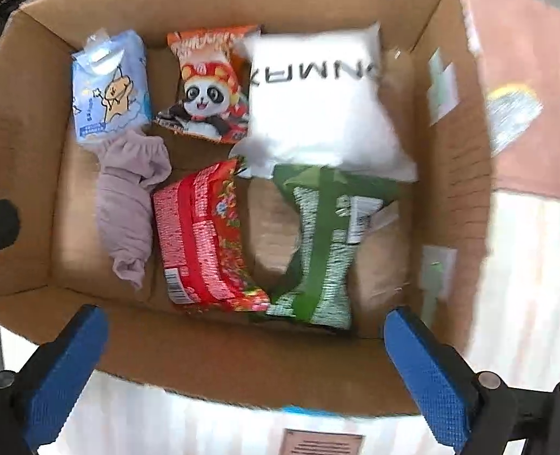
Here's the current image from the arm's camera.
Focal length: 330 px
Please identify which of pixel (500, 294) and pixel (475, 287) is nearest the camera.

pixel (475, 287)

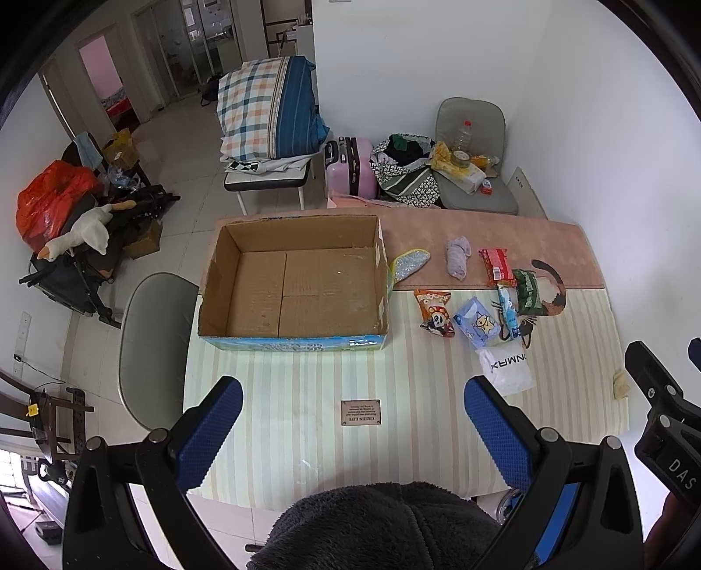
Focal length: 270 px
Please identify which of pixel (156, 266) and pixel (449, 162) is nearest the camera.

pixel (449, 162)

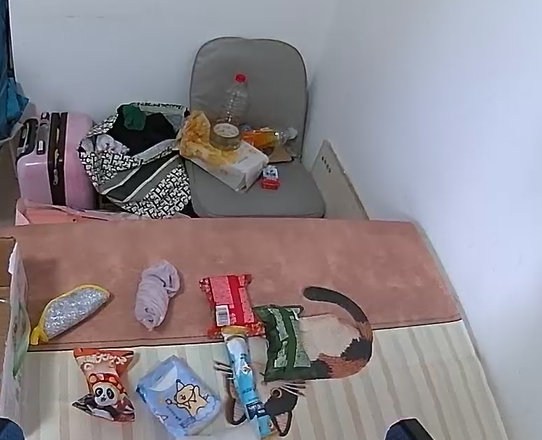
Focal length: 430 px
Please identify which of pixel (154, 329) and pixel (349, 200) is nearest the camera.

pixel (154, 329)

